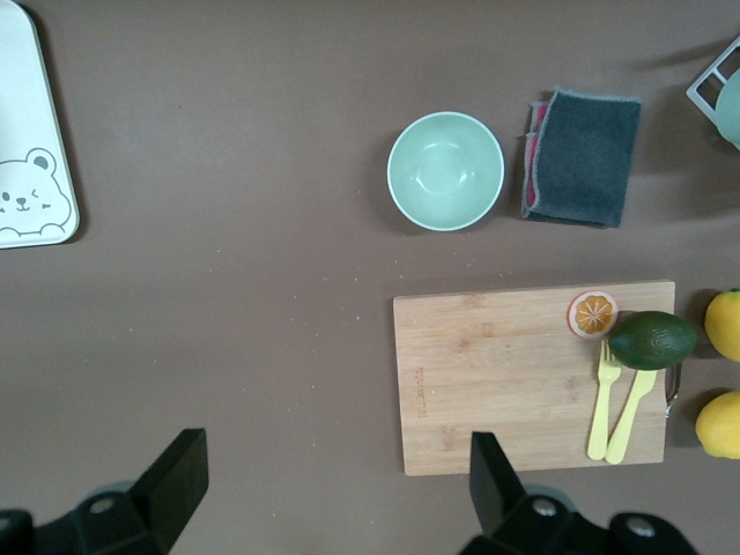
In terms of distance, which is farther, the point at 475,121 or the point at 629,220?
the point at 629,220

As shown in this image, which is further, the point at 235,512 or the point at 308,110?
the point at 235,512

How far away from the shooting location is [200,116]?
1.660ft

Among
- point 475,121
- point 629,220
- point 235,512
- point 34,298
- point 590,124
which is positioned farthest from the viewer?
point 235,512

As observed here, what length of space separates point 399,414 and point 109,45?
55.0 cm

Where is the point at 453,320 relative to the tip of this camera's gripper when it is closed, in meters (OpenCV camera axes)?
(0.107, -0.011, 0.366)

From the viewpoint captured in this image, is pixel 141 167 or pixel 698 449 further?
pixel 698 449

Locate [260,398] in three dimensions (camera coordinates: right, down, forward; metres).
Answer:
(-0.144, 0.153, 0.576)

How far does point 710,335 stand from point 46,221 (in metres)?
0.797

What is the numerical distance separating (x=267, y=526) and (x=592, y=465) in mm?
442

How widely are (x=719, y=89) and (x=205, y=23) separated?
55.8cm

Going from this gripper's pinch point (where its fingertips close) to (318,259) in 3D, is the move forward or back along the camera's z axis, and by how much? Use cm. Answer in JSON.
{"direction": "forward", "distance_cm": 37.1}

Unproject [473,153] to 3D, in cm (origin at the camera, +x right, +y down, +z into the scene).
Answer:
(10.7, -13.4, 47.5)

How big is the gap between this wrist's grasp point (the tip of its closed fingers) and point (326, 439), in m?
0.449

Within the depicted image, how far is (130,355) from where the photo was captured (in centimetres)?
57.0

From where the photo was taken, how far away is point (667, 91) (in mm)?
481

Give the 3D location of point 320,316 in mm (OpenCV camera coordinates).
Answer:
(-64, 45, 550)

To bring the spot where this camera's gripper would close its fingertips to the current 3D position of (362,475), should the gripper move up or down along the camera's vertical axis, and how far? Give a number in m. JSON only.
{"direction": "down", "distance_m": 0.202}

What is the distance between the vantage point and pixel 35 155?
1.701 ft

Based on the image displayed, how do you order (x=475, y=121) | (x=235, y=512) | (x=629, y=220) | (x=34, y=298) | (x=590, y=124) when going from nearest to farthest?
(x=475, y=121)
(x=590, y=124)
(x=629, y=220)
(x=34, y=298)
(x=235, y=512)

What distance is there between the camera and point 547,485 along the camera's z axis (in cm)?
58.4

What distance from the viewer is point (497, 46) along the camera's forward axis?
0.479 meters

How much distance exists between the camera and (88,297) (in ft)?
1.825

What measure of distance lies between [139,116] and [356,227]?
27.9 cm

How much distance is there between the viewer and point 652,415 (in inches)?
21.52

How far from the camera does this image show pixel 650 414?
546 mm

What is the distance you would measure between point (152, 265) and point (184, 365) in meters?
0.134
